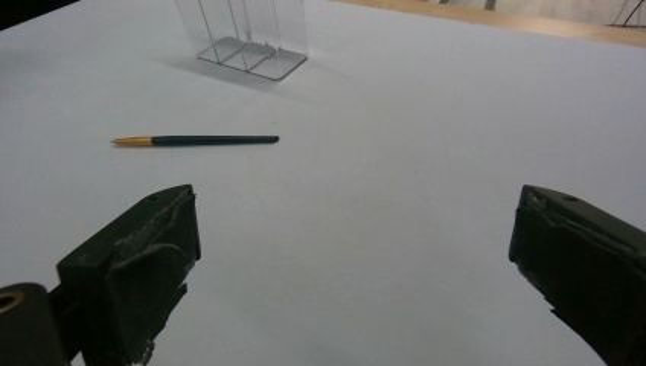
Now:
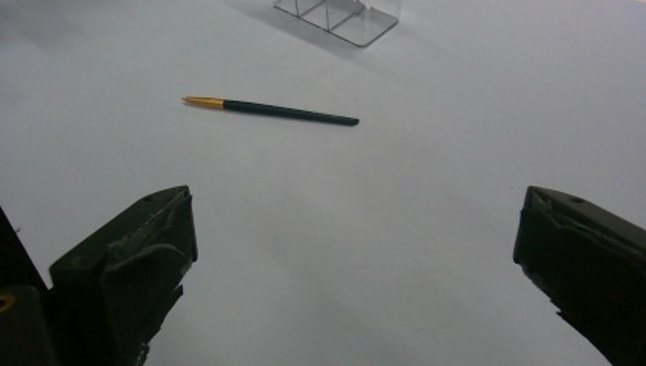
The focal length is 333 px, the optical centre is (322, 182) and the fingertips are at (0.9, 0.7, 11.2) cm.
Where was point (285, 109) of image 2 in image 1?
[210, 137]
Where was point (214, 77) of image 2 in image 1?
[141, 119]
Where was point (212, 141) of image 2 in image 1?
[142, 174]
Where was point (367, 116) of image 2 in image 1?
[287, 134]
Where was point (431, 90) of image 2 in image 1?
[342, 107]
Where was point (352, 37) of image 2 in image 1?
[268, 73]
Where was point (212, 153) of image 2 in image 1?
[143, 184]
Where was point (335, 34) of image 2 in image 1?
[253, 72]
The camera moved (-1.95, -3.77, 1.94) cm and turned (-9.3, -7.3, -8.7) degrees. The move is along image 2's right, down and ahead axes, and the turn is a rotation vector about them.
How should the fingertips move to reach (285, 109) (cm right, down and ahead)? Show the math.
Match in image 1: (210, 137)
Lens distortion: small
Corrected for the turn = (210, 137) rotated by (9.3, 7.3, 8.7) degrees = (264, 69)
Shift in y = 69 − 109 = -40 px
Pixels from centre = 69 − 182 = -113 px
Depth = (focal length × move down − pixels from centre × move ahead) / shift = (333 × (-3.77) − (-113) × 1.94) / (-40) = (-1255.41 − (-219.22)) / (-40) = -1036.19 / (-40) = 25.9 cm
Right of the camera = (x − centre x) × depth / focal length = (285 − 322) × 25.9 / 333 = -2.9 cm
Down from the camera = (y − centre y) × depth / focal length = (109 − 182) × 25.9 / 333 = -5.7 cm
Offset = (right, down, depth) − fingertips = (-2.9, -5.7, 25.9) − (0.9, 0.7, 11.2) = (-3.8, -6.4, 14.7) cm
If I closed now, would that point be between the fingertips? no
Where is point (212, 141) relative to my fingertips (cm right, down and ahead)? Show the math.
Match in image 1: (142, 174)
Lens distortion: small
Corrected for the turn = (142, 174) rotated by (9.3, 7.3, 8.7) degrees = (197, 98)
Shift in y = 98 − 141 = -43 px
Pixels from centre = 98 − 182 = -84 px
Depth = (focal length × move down − pixels from centre × move ahead) / shift = (333 × (-3.77) − (-84) × 1.94) / (-43) = (-1255.41 − (-162.96)) / (-43) = -1092.45 / (-43) = 25.4 cm
Right of the camera = (x − centre x) × depth / focal length = (212 − 322) × 25.4 / 333 = -8.4 cm
Down from the camera = (y − centre y) × depth / focal length = (141 − 182) × 25.4 / 333 = -3.1 cm
Offset = (right, down, depth) − fingertips = (-8.4, -3.1, 25.4) − (0.9, 0.7, 11.2) = (-9.3, -3.8, 14.2) cm
If I closed now, would that point be between the fingertips? no
